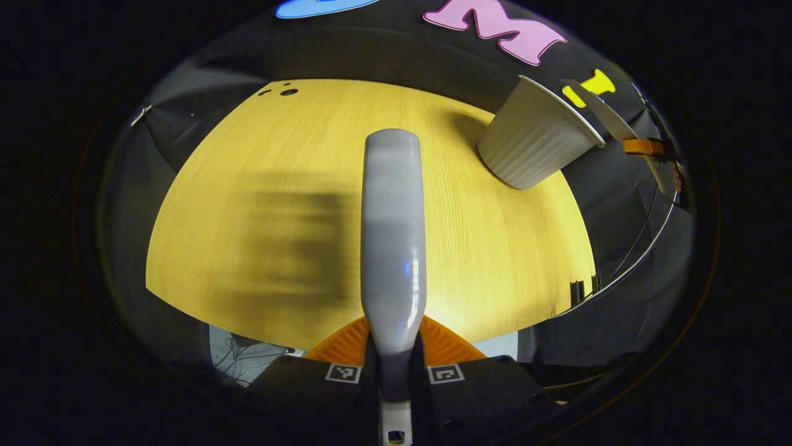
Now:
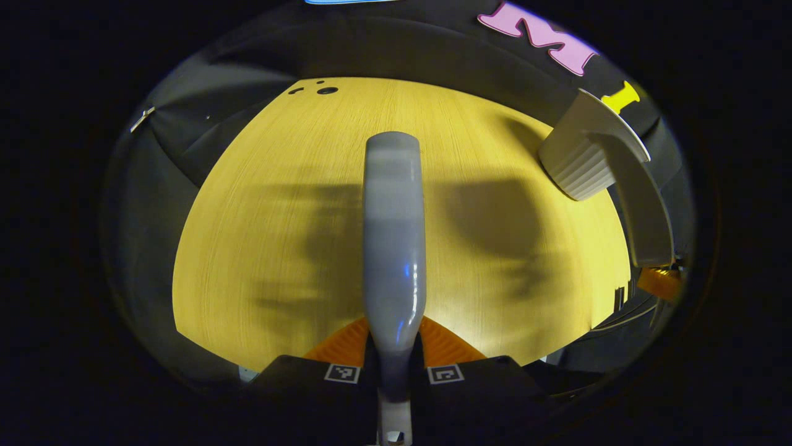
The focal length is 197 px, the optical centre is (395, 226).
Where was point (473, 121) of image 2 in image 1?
[416, 115]
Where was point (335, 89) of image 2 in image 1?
[296, 91]
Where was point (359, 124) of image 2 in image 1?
[305, 120]
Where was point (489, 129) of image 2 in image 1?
[429, 123]
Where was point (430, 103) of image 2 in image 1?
[377, 101]
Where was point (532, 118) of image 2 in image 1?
[490, 115]
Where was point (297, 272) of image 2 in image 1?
[232, 233]
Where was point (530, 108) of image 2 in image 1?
[488, 104]
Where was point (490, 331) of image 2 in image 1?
hidden
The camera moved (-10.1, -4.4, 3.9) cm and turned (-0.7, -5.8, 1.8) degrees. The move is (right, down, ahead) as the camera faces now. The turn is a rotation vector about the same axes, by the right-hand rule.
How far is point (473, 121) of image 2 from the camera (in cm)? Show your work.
Same point in image 1: (416, 115)
Lens distortion: too large to triangulate
Depth ≈ 37.2 cm
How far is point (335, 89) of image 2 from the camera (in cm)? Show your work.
Same point in image 1: (296, 91)
Lens distortion: too large to triangulate
Depth ≈ 38.5 cm
